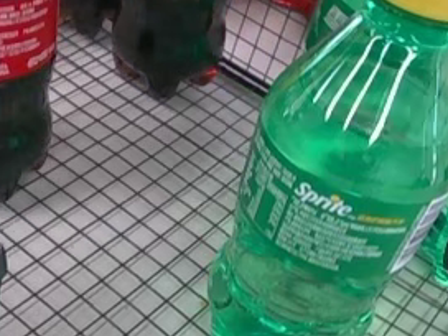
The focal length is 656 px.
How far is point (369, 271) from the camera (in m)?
0.20
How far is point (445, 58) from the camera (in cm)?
16.9
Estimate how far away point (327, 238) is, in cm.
19.0
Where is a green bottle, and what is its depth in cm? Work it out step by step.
Position in the image: (346, 170)
Opposite edges: (269, 94), (445, 201)
Span in pixels = √((445 − 269)² + (201 − 94)²) = 206 px
Real span ≈ 5.9 cm
Depth = focal length × real span ÷ span in pixels = 656 × 5.9 ÷ 206 = 18.8 cm
